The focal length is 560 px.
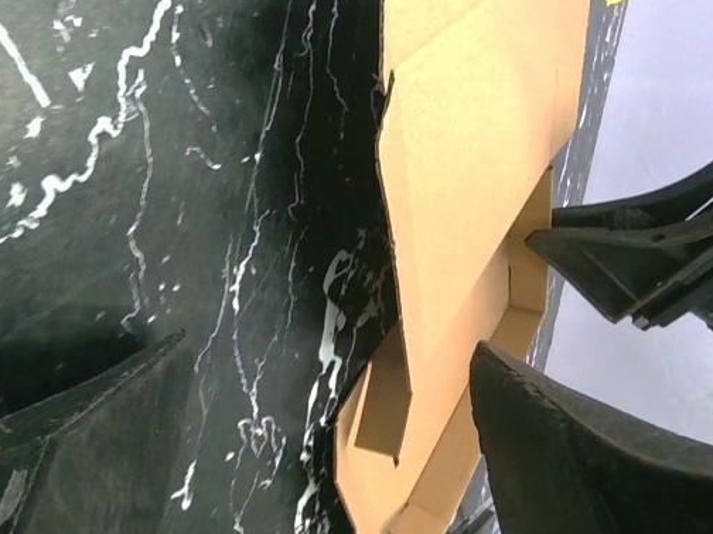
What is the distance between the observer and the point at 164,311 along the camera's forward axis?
15.1 cm

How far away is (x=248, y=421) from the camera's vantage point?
19.3 centimetres

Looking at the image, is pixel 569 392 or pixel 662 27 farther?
pixel 662 27

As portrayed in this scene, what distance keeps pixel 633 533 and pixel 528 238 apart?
1.119 feet

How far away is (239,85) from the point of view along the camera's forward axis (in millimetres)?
159

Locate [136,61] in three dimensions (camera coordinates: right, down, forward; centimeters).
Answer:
(-5.2, -4.8, 12.9)

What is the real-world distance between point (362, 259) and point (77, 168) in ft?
0.451

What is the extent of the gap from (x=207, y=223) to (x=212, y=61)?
1.74 inches

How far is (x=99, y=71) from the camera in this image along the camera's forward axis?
121mm

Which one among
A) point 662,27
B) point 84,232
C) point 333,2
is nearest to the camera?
point 84,232

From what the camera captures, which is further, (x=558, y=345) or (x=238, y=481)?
(x=558, y=345)

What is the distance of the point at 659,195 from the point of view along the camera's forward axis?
373mm

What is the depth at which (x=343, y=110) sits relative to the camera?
0.206 metres

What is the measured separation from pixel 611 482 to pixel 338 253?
160 mm

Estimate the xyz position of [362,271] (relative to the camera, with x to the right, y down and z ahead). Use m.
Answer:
(0.003, 0.002, 0.243)

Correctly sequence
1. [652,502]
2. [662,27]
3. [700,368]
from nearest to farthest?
[652,502] < [700,368] < [662,27]

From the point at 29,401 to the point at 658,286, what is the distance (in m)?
0.349

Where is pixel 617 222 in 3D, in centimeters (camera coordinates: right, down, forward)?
(17.7, -3.0, 38.2)

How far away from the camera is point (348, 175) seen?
218 millimetres

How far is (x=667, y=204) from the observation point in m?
0.369

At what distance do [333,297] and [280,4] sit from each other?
0.109 metres

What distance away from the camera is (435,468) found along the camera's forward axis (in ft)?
1.153

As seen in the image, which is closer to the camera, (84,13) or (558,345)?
(84,13)
